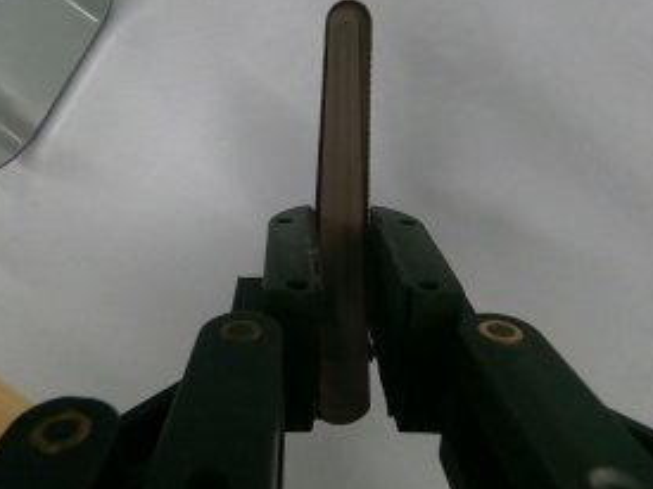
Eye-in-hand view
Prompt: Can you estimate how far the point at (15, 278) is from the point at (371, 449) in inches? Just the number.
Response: 4.4

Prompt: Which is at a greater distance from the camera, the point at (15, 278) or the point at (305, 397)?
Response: point at (15, 278)

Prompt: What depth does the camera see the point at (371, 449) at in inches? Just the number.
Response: 5.9

